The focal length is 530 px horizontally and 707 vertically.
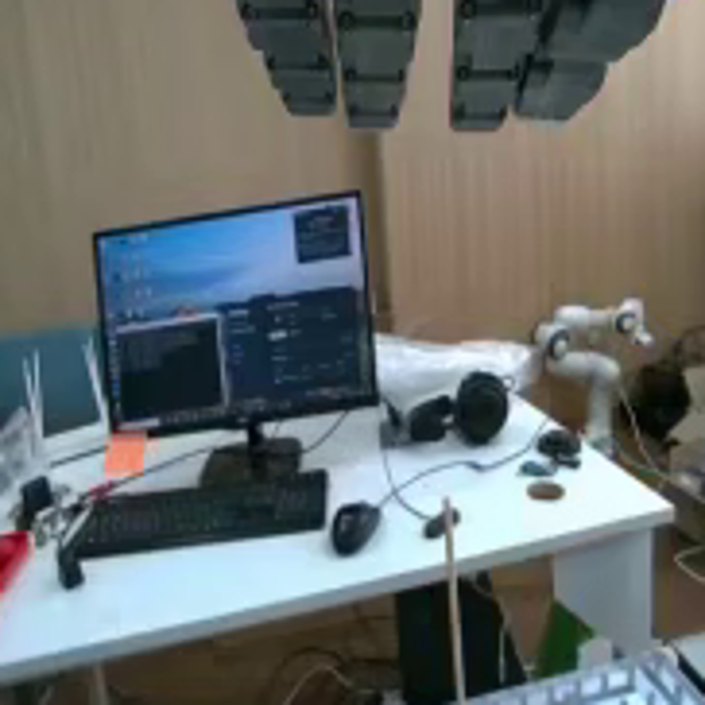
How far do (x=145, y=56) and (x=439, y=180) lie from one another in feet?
4.928

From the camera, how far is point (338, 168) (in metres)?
2.725

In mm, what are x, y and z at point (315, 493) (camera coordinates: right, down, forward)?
(-65, 187, 935)

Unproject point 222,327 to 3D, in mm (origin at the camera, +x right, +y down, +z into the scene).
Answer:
(-261, -38, 1062)

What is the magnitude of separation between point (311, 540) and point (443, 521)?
8.17 inches

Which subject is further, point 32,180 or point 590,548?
point 32,180

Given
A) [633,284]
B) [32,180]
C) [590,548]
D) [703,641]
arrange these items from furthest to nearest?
[633,284]
[32,180]
[590,548]
[703,641]

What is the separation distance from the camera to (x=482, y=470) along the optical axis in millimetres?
969

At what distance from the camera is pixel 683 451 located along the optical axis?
6.758 ft

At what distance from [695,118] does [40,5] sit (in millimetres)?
3318

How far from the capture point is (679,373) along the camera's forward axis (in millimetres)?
2770

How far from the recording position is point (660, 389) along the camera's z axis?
281.7 cm

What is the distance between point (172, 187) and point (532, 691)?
2.557 m

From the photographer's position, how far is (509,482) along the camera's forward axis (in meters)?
0.925

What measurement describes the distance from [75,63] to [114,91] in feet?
0.651

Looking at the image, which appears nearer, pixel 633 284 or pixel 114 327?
pixel 114 327

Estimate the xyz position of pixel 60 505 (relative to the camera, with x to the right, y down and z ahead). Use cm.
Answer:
(-57.4, 22.6, 102.8)

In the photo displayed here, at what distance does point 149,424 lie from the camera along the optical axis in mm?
1068

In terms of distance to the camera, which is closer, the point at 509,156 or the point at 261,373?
the point at 261,373

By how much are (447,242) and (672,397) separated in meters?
1.343

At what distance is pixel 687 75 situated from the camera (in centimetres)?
275.4

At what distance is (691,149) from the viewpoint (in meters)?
2.813

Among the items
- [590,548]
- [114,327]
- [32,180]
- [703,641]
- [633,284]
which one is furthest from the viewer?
[633,284]
